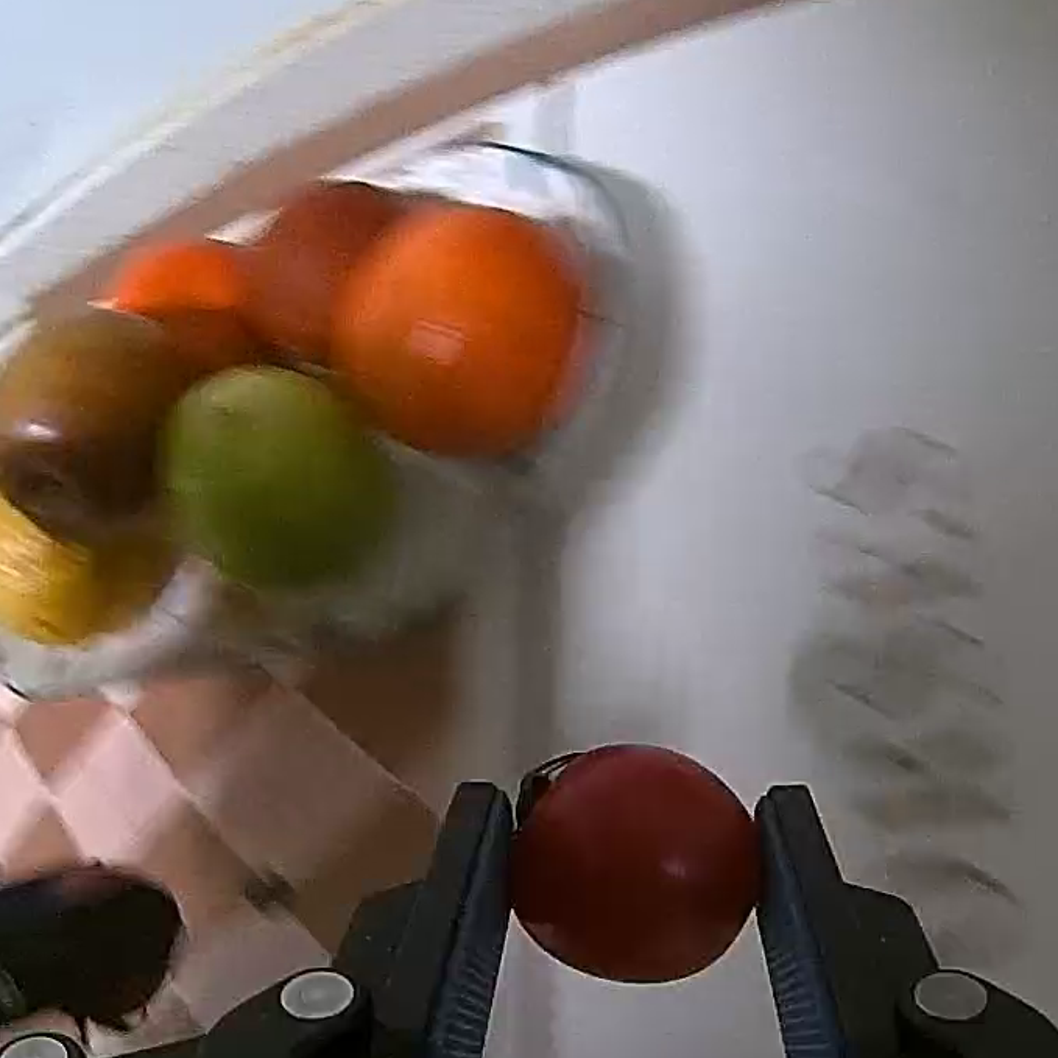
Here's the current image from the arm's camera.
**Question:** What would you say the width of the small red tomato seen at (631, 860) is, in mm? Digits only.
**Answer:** 30

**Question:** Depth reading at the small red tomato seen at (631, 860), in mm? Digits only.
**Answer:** 109

